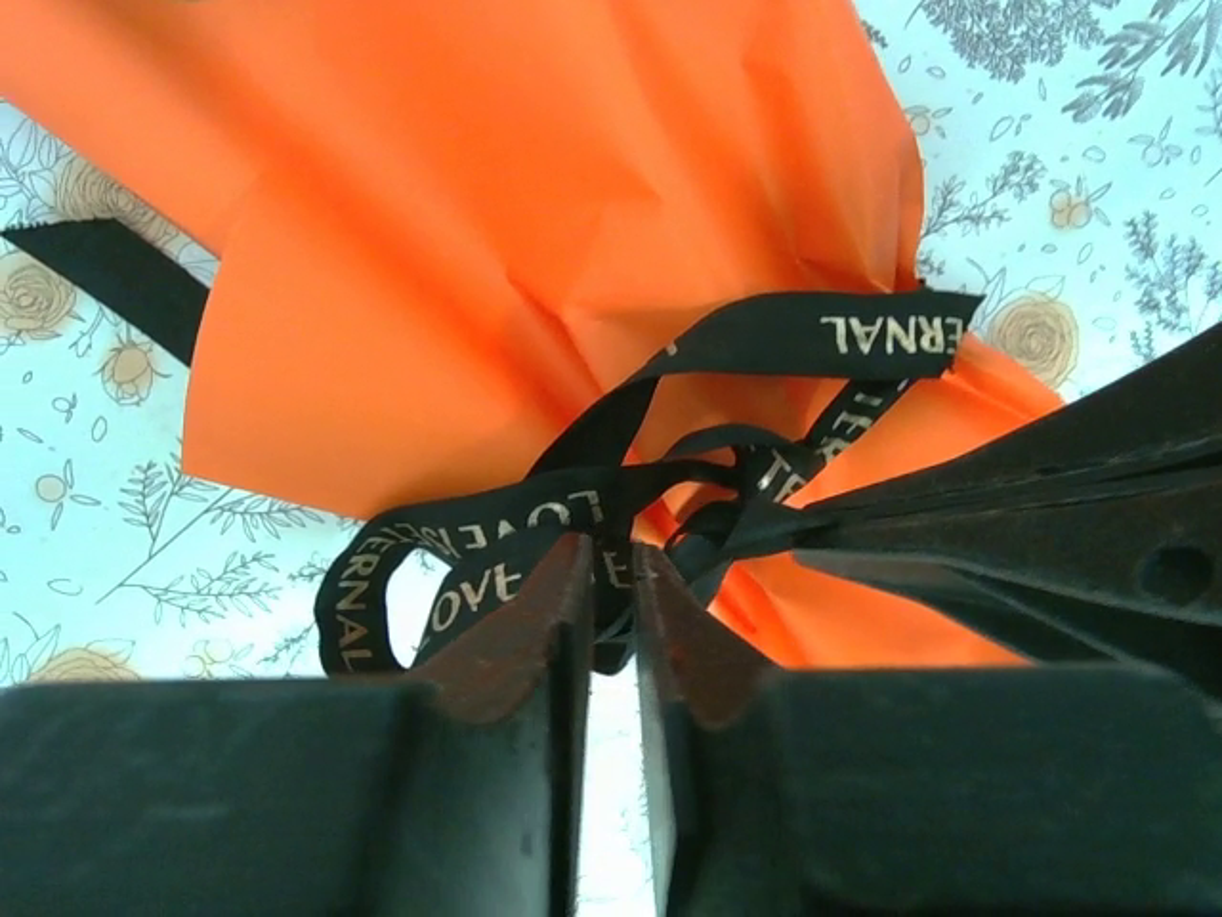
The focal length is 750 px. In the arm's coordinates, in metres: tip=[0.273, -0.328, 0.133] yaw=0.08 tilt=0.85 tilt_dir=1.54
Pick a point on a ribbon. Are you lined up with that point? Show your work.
Ribbon: at (869, 329)
Where the gripper would land if it went straight down: (592, 531)
Offset right in the picture ≈ 0.075 m
Offset up in the picture ≈ 0.051 m
Picture right, in the arm's axes = (cos(yaw), sin(yaw)) = (cos(0.08), sin(0.08)) = (0.997, 0.080)
Picture up, in the arm's axes = (-sin(yaw), cos(yaw)) = (-0.080, 0.997)
Move = offset right × picture right + offset up × picture up = 0.075 × (0.997, 0.080) + 0.051 × (-0.080, 0.997) = (0.071, 0.057) m
Target = tip + move = (0.273, -0.328) + (0.071, 0.057) = (0.344, -0.271) m
Distance to move = √(0.071² + 0.057²) = 0.091 m
Lined up (within 0.02 m)? 0.091 ≥ 0.02, so no
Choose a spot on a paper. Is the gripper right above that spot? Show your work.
Paper: at (535, 211)
Where the gripper would land if it went straight down: (592, 531)
Offset right in the picture ≈ -0.013 m
Offset up in the picture ≈ 0.087 m
Picture right, in the arm's axes = (cos(yaw), sin(yaw)) = (cos(0.08), sin(0.08)) = (0.997, 0.080)
Picture up, in the arm's axes = (-sin(yaw), cos(yaw)) = (-0.080, 0.997)
Move = offset right × picture right + offset up × picture up = -0.013 × (0.997, 0.080) + 0.087 × (-0.080, 0.997) = (-0.020, 0.086) m
Target = tip + move = (0.273, -0.328) + (-0.020, 0.086) = (0.253, -0.242) m
Distance to move = √((-0.020)² + 0.086²) = 0.088 m
Lined up (within 0.02 m)? 0.088 ≥ 0.02, so no
